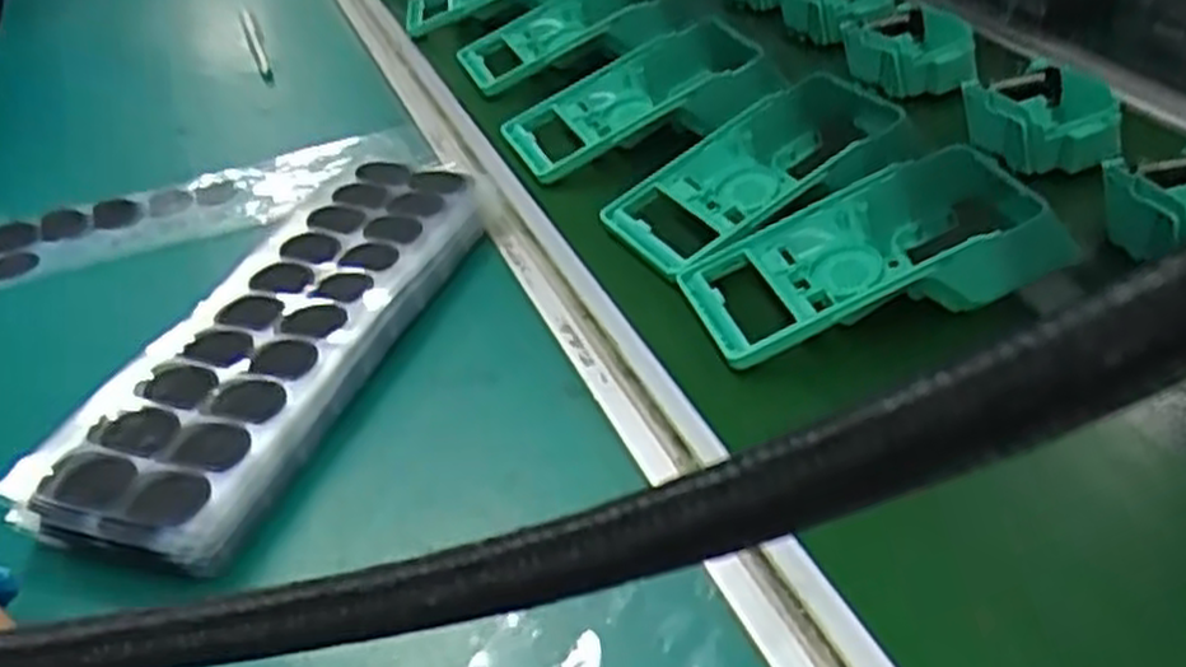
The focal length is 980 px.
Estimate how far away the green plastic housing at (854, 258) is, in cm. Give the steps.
Opposite edges: (721, 353), (1040, 195)
Actual span ≈ 18.0 cm
Apparent span = √((1040 - 721)² + (353 - 195)²) = 356 px
Depth = focal length · actual span / apparent span = 980 · 18.0 / 356 = 49.6 cm
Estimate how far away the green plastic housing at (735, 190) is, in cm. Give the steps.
Opposite edges: (622, 241), (889, 101)
Actual span ≈ 17.3 cm
Apparent span = √((889 - 622)² + (241 - 101)²) = 301 px
Depth = focal length · actual span / apparent span = 980 · 17.3 / 301 = 56.3 cm
